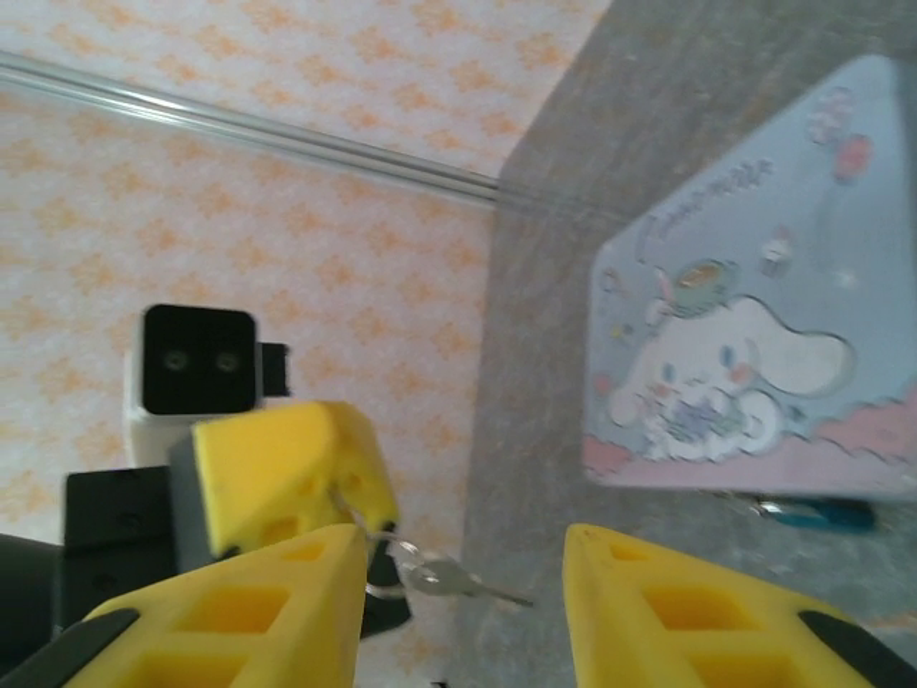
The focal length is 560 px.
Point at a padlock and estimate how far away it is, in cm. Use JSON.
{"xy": [815, 512], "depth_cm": 20.8}
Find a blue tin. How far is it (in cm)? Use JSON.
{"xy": [744, 366], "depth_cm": 19.2}
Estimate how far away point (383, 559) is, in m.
0.160
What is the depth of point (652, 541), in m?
0.342
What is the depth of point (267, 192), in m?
0.827
